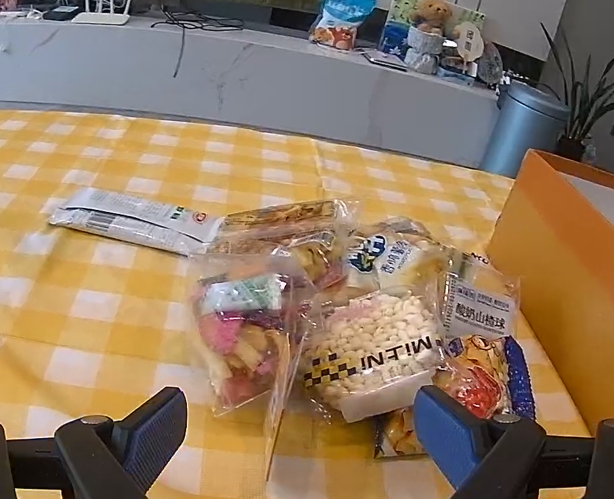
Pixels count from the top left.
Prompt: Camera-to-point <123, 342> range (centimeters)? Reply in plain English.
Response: About 28.1cm from the camera.

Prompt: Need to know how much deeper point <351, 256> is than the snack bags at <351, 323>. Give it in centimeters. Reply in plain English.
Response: By about 4.8cm.

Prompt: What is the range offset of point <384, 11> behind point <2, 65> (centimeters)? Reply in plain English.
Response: Around 29.4cm, I think.

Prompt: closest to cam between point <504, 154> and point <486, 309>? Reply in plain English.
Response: point <486, 309>

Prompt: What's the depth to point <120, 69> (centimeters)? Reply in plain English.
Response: Around 155.0cm.

